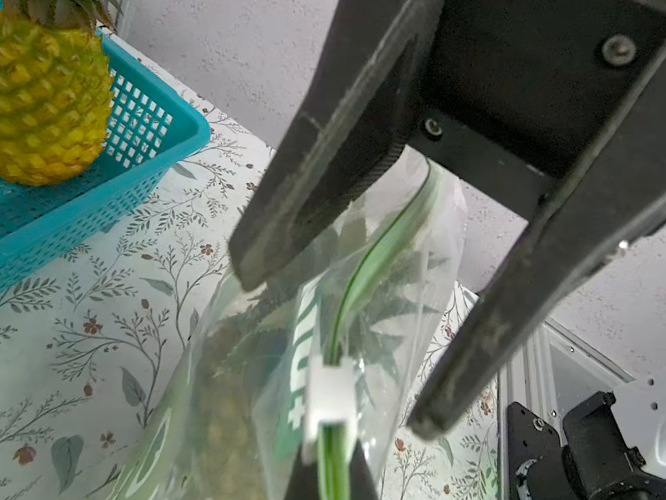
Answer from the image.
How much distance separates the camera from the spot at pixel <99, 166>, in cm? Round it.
49 cm or so.
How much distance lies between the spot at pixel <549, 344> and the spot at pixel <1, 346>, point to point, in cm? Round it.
66 cm or so.
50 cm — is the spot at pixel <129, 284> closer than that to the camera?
Yes
